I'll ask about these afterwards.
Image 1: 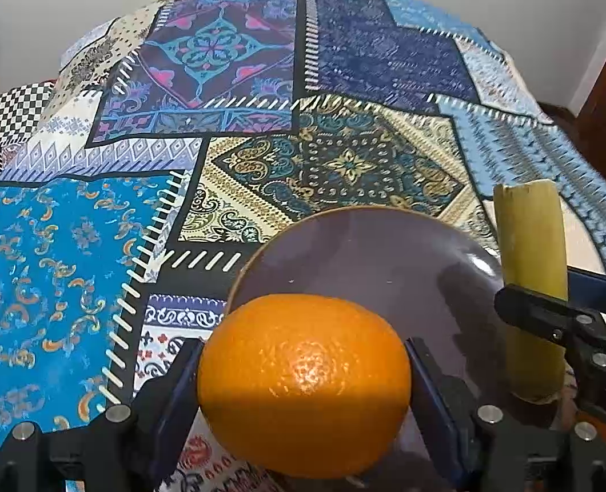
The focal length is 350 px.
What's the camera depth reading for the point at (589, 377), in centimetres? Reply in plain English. Relative to the camera, the point at (589, 377) sits at a depth of 7.5 cm.
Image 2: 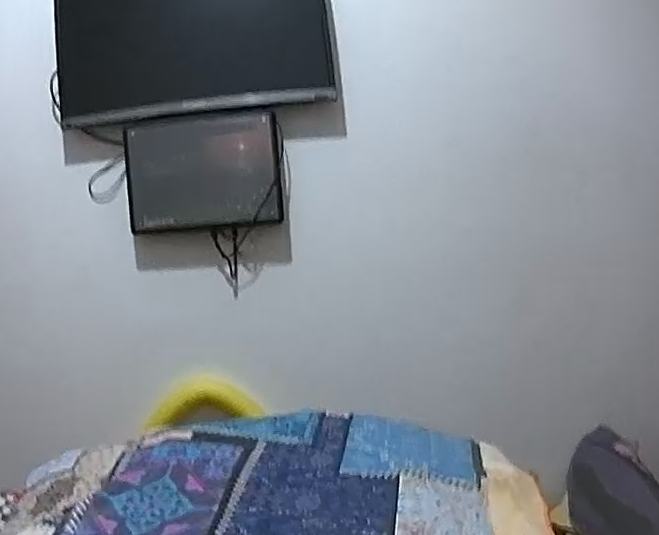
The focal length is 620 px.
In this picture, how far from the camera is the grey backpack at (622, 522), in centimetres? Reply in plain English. Seen from the camera, the grey backpack at (622, 522) lies at a depth of 141.8 cm.
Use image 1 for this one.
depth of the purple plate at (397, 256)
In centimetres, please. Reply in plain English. From where the picture was taken, the purple plate at (397, 256) is about 21.0 cm away.
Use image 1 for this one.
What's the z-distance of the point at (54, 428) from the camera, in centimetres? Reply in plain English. From where the picture was taken, the point at (54, 428) is about 12.5 cm away.
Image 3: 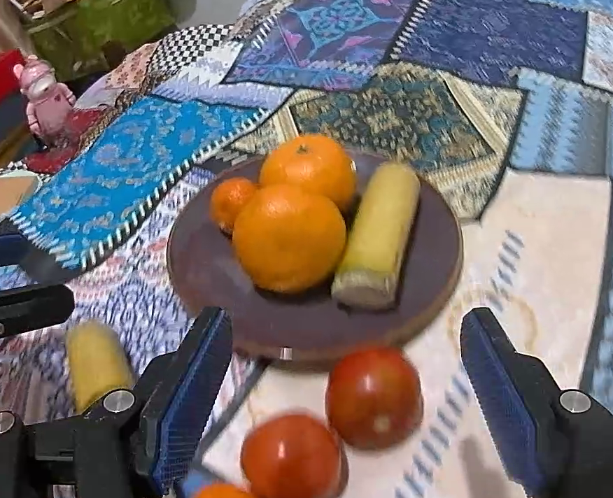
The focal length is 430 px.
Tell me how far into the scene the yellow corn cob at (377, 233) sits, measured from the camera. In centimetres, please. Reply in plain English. Measured from the camera, the yellow corn cob at (377, 233) is 25.3 cm away.
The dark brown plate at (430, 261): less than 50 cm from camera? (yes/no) Yes
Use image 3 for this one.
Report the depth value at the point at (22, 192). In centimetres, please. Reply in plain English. The z-distance from the camera to the point at (22, 192) is 63.9 cm.
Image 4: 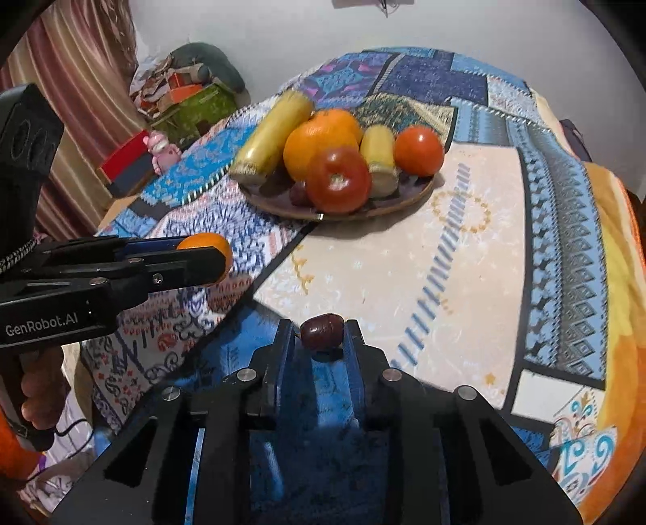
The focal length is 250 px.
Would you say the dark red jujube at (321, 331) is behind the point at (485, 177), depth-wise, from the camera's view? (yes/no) No
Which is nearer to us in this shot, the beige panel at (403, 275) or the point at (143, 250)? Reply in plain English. In this photo, of the beige panel at (403, 275) and the point at (143, 250), the one closer to the camera is the point at (143, 250).
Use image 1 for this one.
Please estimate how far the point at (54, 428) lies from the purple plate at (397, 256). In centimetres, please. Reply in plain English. The straight-line distance between the point at (54, 428) and the purple plate at (397, 256) is 21.8 cm.
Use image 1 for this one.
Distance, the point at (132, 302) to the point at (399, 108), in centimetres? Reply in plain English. The point at (132, 302) and the point at (399, 108) are 29.5 cm apart.
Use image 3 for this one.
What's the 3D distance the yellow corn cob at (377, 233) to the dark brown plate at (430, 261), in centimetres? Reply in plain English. The estimated distance from the dark brown plate at (430, 261) to the yellow corn cob at (377, 233) is 4.1 cm.
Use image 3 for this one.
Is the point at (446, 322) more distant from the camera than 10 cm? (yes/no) Yes
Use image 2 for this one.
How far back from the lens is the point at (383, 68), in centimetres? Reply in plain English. The point at (383, 68) lies at roughly 162.3 cm from the camera.
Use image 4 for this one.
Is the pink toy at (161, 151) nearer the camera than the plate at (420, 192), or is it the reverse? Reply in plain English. Checking the pink toy at (161, 151) against the plate at (420, 192), the one with less depth is the plate.
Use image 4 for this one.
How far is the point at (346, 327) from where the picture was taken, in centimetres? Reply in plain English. Along the camera's viewing axis, the point at (346, 327) is 11.1 cm out.
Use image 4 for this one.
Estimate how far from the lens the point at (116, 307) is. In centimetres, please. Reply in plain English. Along the camera's viewing axis, the point at (116, 307) is 6.7 cm out.
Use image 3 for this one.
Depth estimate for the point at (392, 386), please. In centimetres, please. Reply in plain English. The camera sees the point at (392, 386) at a depth of 18.6 cm.
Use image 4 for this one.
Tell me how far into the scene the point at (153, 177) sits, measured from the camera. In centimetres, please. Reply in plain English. Along the camera's viewing axis, the point at (153, 177) is 86.1 cm out.
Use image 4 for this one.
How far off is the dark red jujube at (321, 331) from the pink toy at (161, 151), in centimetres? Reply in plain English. The distance separating the pink toy at (161, 151) and the dark red jujube at (321, 331) is roughly 103.8 cm.
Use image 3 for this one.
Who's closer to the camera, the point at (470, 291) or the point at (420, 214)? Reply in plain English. Weighing the point at (470, 291) against the point at (420, 214) for camera distance, the nearer is the point at (470, 291).
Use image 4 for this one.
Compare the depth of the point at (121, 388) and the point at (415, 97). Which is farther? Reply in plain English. Between the point at (415, 97) and the point at (121, 388), the one that lies farther from the camera is the point at (415, 97).
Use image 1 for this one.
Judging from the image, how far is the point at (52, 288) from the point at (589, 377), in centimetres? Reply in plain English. A straight line from the point at (52, 288) to the point at (589, 377) would be 26.6 cm long.
